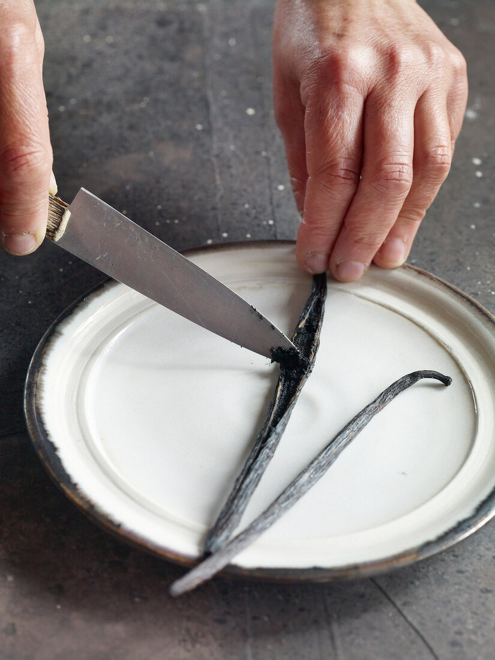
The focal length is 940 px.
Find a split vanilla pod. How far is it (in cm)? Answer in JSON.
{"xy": [272, 437], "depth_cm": 33.7}
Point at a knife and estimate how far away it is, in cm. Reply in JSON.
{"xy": [157, 271], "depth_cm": 35.4}
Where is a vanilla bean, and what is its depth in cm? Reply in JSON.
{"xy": [299, 483], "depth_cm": 32.5}
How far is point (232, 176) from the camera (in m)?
0.493
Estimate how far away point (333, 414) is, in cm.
35.1
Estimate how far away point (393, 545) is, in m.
0.306
